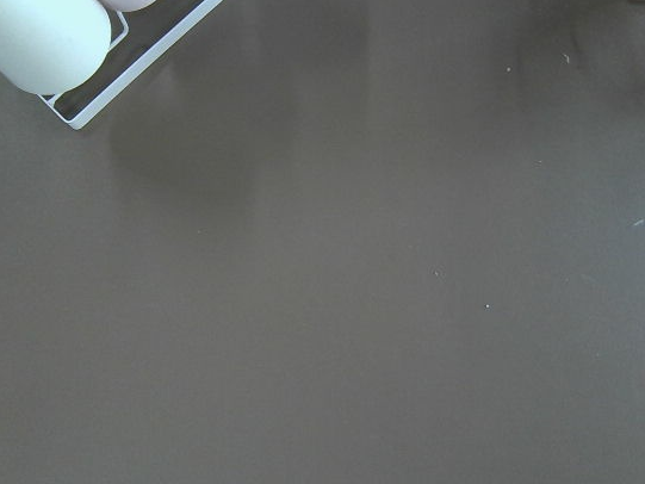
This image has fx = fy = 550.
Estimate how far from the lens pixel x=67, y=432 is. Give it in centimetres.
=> It's roughly 37.9 cm from the lens.
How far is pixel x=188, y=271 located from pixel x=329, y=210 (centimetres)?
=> That's roughly 11.1 cm.
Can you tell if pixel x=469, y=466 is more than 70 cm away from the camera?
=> No
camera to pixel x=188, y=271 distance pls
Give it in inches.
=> Close to 15.7 in.
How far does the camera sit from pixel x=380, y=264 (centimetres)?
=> Close to 39.7 cm.
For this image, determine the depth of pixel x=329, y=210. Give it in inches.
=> Looks like 16.0 in.
